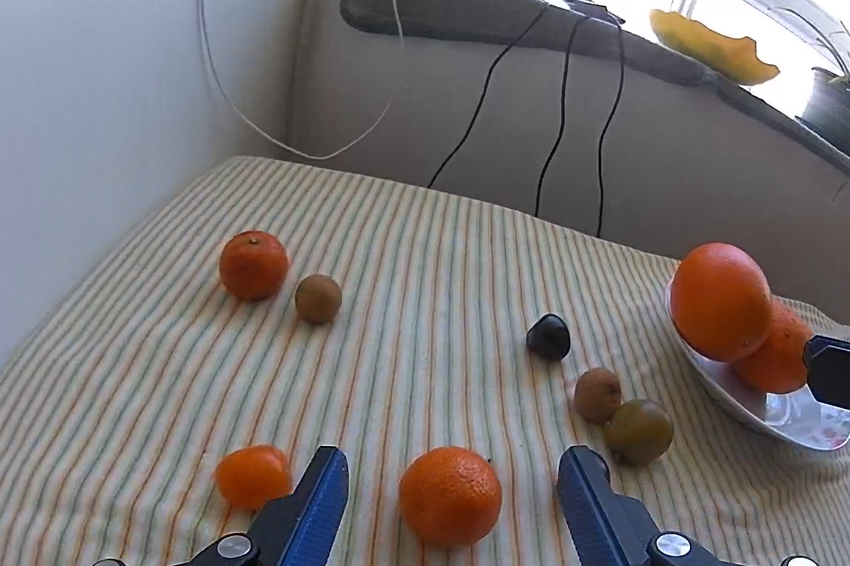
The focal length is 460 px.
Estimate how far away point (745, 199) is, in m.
0.515
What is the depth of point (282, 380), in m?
0.202
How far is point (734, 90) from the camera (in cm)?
42.7
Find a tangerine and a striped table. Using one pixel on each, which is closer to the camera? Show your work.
Tangerine: at (451, 496), depth ≈ 14.8 cm
Striped table: at (387, 302), depth ≈ 26.2 cm
Depths: 14.8 < 26.2
Answer: tangerine
